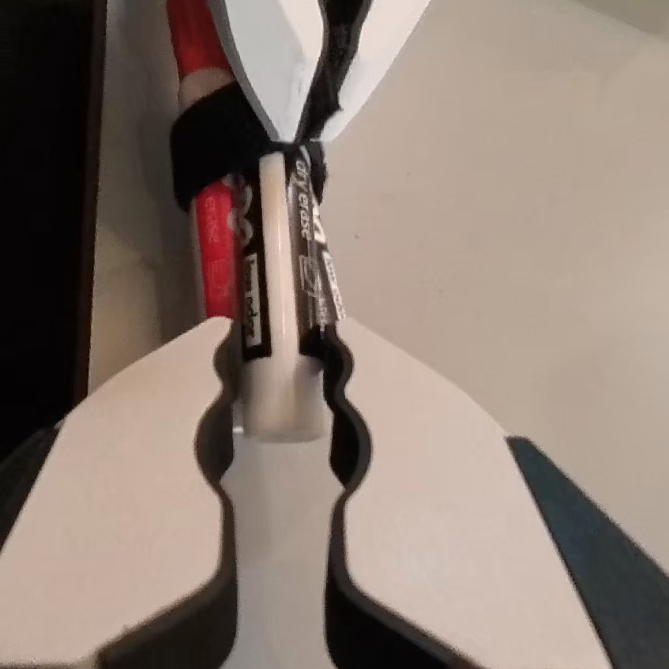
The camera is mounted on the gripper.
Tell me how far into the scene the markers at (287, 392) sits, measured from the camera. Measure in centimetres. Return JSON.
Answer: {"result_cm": 13.1}
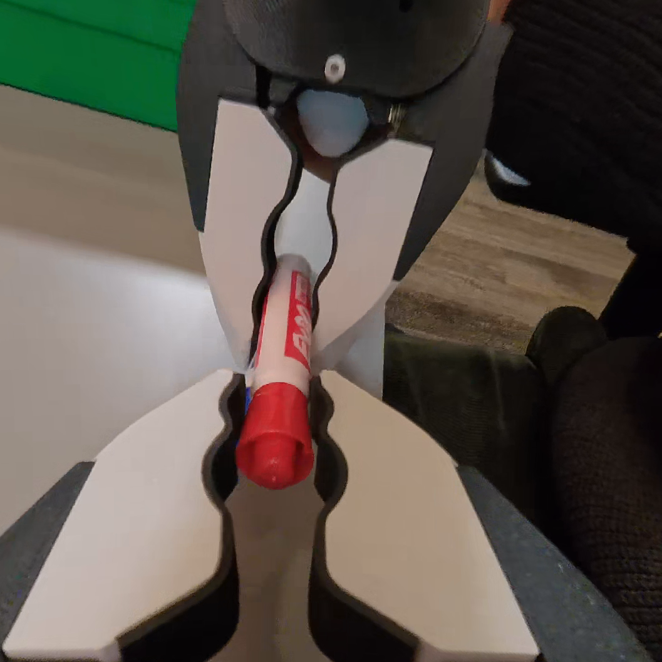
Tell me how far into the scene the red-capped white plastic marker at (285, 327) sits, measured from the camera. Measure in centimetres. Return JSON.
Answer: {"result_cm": 15.6}
